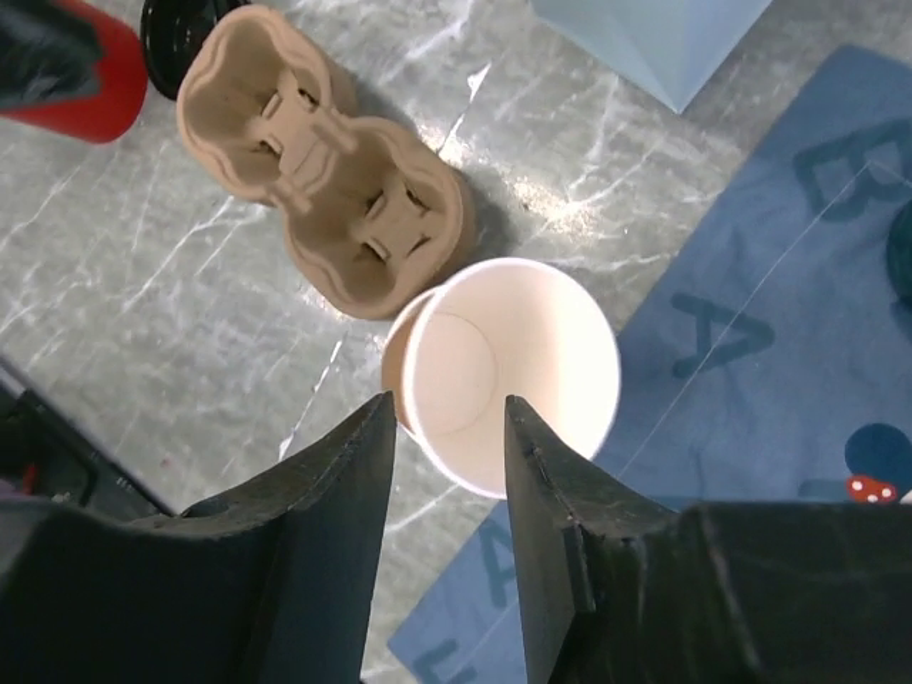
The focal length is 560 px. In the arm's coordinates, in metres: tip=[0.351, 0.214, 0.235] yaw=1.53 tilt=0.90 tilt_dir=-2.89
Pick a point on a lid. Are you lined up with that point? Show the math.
Lid: at (175, 27)
Spot straight below the gripper: (542, 372)
Offset right in the image ~ -0.300 m
Offset up in the image ~ 0.246 m
Image right, in the arm's axes = (cos(yaw), sin(yaw)) = (cos(1.53), sin(1.53)) = (0.041, 0.999)
Image up, in the arm's axes = (-sin(yaw), cos(yaw)) = (-0.999, 0.041)
Move = offset right * image right + offset up * image up = -0.300 * (0.041, 0.999) + 0.246 * (-0.999, 0.041) = (-0.258, -0.290) m
Goal = tip + move = (0.351, 0.214) + (-0.258, -0.290) = (0.093, -0.076) m
Distance to move = sqrt((-0.258)**2 + (-0.290)**2) = 0.388 m
Lined up (within 0.02 m)? 0.388 >= 0.02, so no
